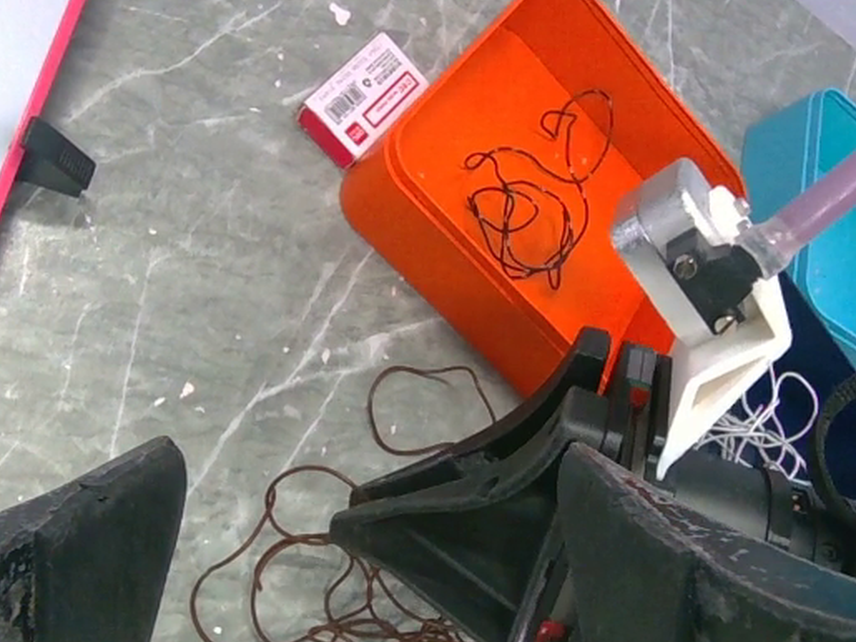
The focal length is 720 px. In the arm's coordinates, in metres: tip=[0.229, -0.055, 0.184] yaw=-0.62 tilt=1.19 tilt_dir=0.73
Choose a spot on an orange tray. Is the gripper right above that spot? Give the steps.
Orange tray: at (554, 49)
Spot straight below the gripper: (181, 499)
Error right in the image ~ 0.194 m
Error up in the image ~ 0.275 m
Image right, in the arm's axes = (cos(yaw), sin(yaw)) = (cos(-0.62), sin(-0.62)) = (0.814, -0.581)
Image up, in the arm's axes = (-sin(yaw), cos(yaw)) = (0.581, 0.814)
Move = error right * image right + error up * image up = 0.194 * (0.814, -0.581) + 0.275 * (0.581, 0.814) = (0.318, 0.111) m
Target = tip + move = (0.229, -0.055) + (0.318, 0.111) = (0.547, 0.056) m
Distance to move = sqrt(0.318**2 + 0.111**2) = 0.337 m
Lined up (within 0.02 m)? 0.337 >= 0.02, so no
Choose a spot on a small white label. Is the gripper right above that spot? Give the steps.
Small white label: at (378, 82)
Spot straight below the gripper: (181, 499)
Error right in the image ~ 0.077 m
Error up in the image ~ 0.212 m
Image right, in the arm's axes = (cos(yaw), sin(yaw)) = (cos(-0.62), sin(-0.62)) = (0.814, -0.581)
Image up, in the arm's axes = (-sin(yaw), cos(yaw)) = (0.581, 0.814)
Move = error right * image right + error up * image up = 0.077 * (0.814, -0.581) + 0.212 * (0.581, 0.814) = (0.186, 0.128) m
Target = tip + move = (0.229, -0.055) + (0.186, 0.128) = (0.415, 0.073) m
Distance to move = sqrt(0.186**2 + 0.128**2) = 0.226 m
Lined up (within 0.02 m)? 0.226 >= 0.02, so no
